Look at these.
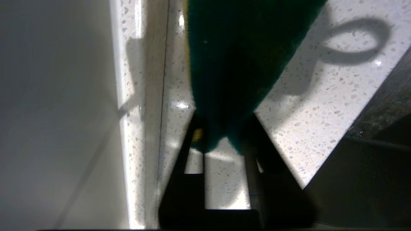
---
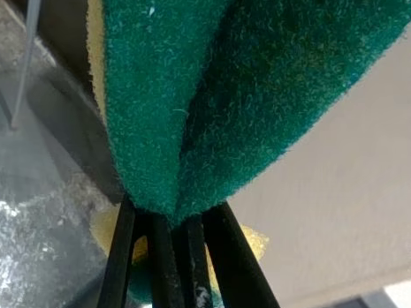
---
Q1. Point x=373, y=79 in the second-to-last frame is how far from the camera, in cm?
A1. around 13.8 centimeters

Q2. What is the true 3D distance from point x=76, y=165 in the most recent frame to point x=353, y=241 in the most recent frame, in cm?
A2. around 44.8 centimeters

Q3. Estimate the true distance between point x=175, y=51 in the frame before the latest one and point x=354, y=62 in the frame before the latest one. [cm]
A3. around 11.8 centimeters

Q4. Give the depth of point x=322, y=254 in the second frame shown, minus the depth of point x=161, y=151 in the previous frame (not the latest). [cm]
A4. 14.1 centimeters

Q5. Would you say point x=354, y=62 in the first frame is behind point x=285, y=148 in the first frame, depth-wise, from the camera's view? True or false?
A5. false

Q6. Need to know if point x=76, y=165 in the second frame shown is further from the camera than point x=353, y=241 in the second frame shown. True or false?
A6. true

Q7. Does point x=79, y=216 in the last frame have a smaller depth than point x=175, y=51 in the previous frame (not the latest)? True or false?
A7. false

